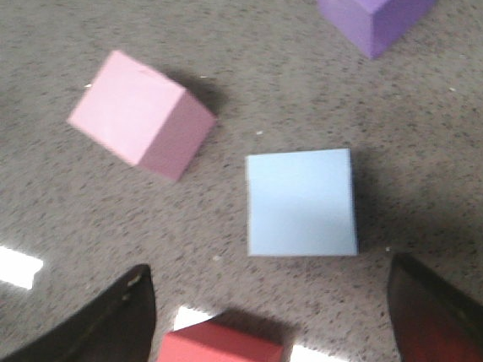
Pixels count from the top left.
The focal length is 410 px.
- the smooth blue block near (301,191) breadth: 5.8cm
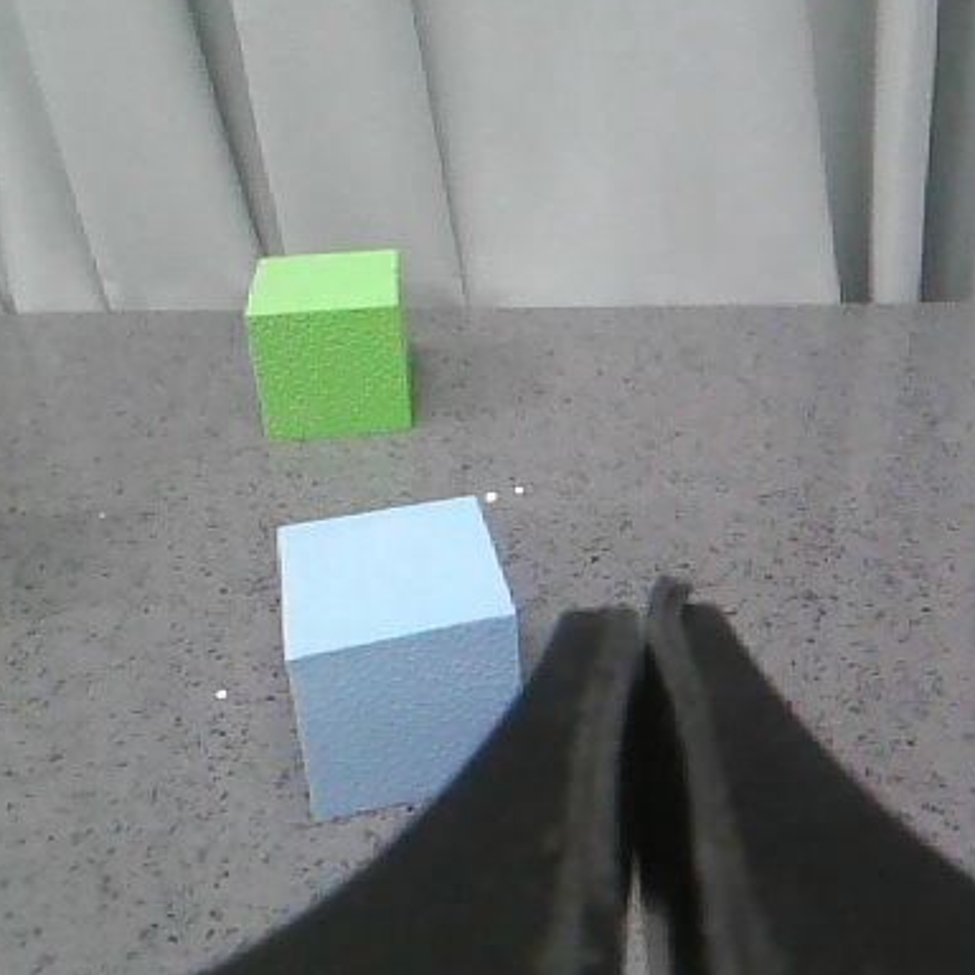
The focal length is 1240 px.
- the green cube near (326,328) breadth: 6.2cm
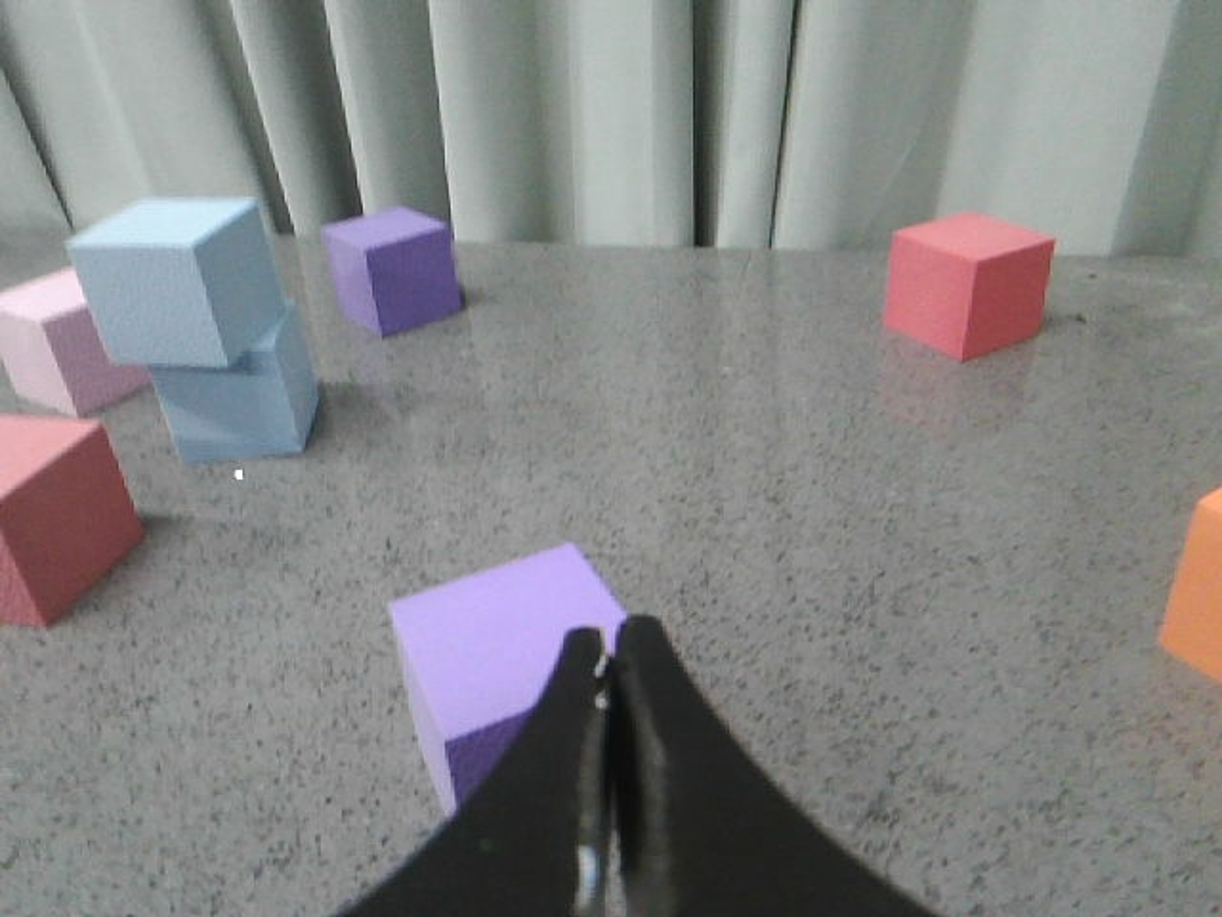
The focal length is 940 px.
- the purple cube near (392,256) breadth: 8.0cm
